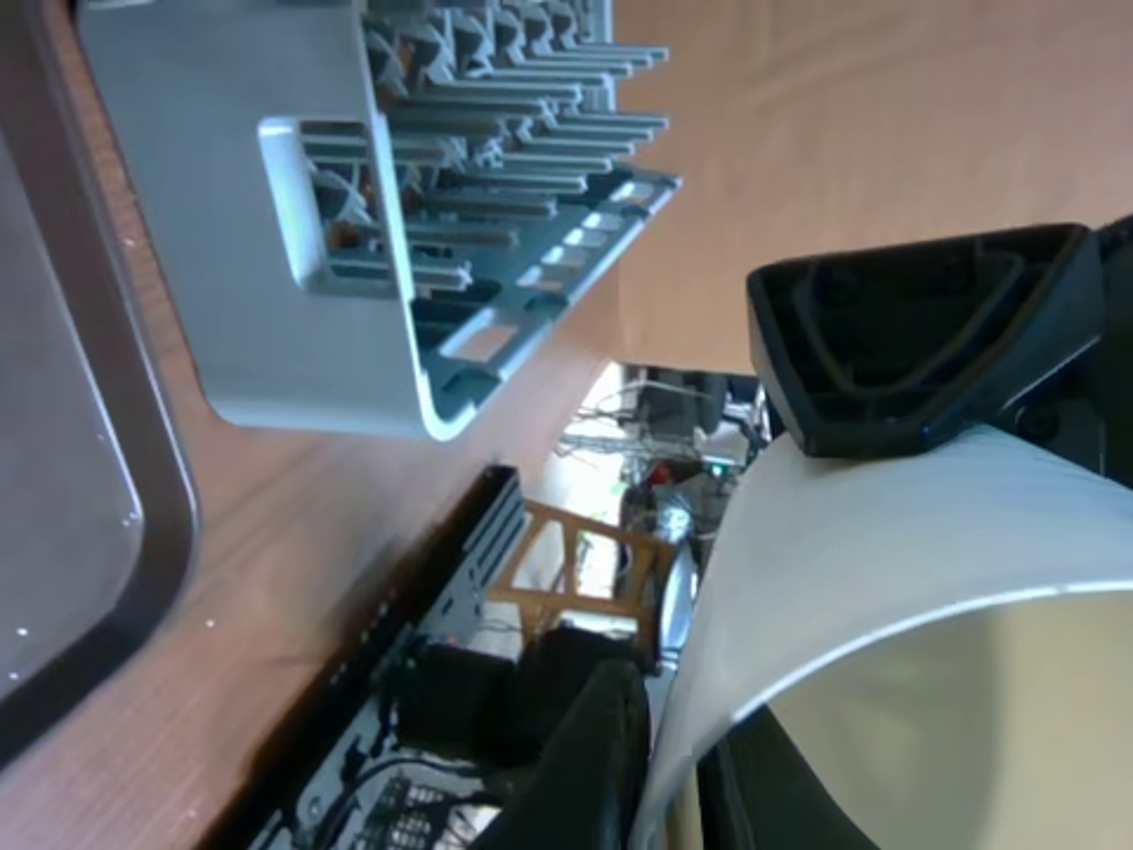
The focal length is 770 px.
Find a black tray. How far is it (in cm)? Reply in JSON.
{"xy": [48, 508], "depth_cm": 25.7}
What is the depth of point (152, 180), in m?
0.270
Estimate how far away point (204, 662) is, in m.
0.336
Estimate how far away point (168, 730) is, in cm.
32.1
